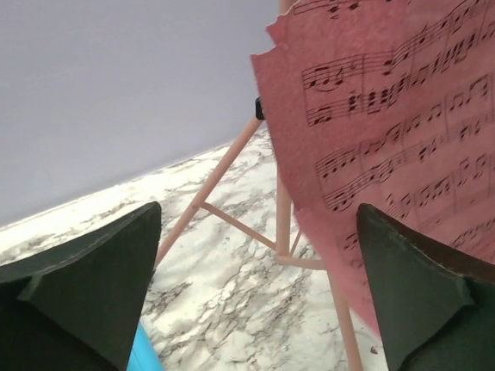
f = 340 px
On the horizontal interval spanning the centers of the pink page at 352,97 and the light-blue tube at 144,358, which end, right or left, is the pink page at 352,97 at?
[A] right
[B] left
[A]
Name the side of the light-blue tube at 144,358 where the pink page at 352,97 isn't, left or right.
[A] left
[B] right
[A]
